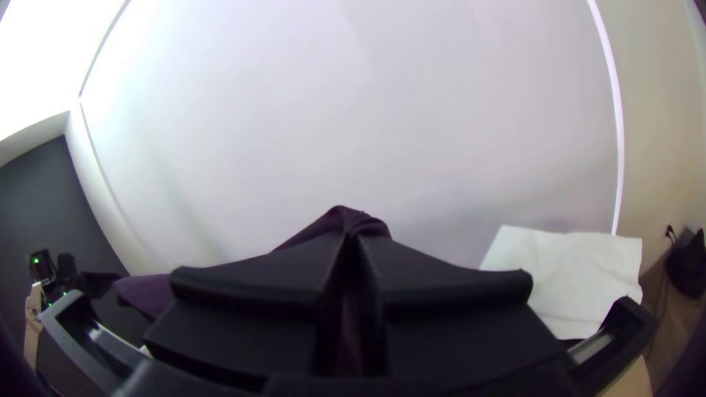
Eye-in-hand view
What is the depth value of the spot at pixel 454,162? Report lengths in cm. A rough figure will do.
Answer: around 53 cm
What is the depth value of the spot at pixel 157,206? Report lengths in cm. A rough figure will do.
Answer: around 76 cm
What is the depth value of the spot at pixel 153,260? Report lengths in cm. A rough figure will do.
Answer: around 91 cm
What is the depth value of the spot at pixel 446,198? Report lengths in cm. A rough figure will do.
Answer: around 56 cm
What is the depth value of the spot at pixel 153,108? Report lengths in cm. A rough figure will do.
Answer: around 61 cm
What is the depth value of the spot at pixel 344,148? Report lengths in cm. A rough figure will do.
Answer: around 56 cm
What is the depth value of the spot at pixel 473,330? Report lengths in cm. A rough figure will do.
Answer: around 3 cm
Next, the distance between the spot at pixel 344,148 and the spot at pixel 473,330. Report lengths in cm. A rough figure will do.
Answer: around 54 cm
